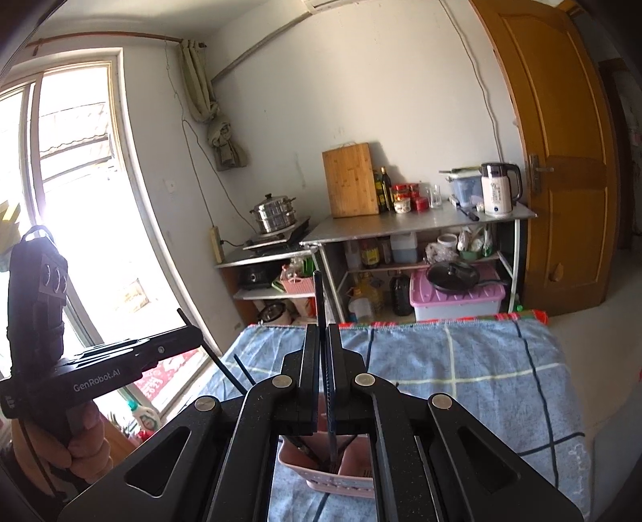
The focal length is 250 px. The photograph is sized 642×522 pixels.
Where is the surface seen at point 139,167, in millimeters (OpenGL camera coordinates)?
(-1009, 570, -1018)

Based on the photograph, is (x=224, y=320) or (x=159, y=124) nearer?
(x=159, y=124)

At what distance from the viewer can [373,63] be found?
1078 mm

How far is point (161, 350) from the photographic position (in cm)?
13.8

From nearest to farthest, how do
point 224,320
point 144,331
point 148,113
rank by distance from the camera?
point 148,113 < point 224,320 < point 144,331

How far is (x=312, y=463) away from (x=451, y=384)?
25.8 cm

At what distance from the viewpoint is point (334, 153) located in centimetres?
141.4

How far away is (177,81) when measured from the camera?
1100 millimetres

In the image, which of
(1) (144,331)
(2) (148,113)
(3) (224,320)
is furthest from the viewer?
(1) (144,331)

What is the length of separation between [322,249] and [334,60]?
122.1 centimetres

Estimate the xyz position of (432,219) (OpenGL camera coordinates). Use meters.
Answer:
(0.552, 0.248, -1.104)

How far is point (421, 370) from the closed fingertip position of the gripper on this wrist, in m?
0.360

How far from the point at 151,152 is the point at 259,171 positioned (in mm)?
798

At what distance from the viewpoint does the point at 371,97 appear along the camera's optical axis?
1198 mm

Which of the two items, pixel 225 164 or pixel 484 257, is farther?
pixel 225 164

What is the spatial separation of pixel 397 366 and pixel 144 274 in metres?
3.882

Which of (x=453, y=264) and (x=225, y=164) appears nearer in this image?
(x=453, y=264)

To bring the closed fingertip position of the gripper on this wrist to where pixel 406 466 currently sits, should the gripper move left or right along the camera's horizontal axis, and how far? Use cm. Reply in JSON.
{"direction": "right", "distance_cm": 1.9}

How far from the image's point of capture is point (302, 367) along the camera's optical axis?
0.087 meters

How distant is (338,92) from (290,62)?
0.423 m

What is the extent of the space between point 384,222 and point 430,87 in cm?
89.9

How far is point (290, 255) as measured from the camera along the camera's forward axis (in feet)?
4.217

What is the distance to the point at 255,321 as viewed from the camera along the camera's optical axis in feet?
5.929

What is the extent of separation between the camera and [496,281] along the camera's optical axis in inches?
41.75

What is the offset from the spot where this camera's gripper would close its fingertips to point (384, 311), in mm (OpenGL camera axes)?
(447, -255, -1531)

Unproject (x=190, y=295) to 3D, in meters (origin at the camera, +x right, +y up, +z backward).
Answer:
(-0.782, -0.158, -1.347)

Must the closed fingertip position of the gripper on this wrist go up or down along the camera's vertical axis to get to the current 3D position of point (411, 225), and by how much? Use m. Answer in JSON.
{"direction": "up", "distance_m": 0.247}
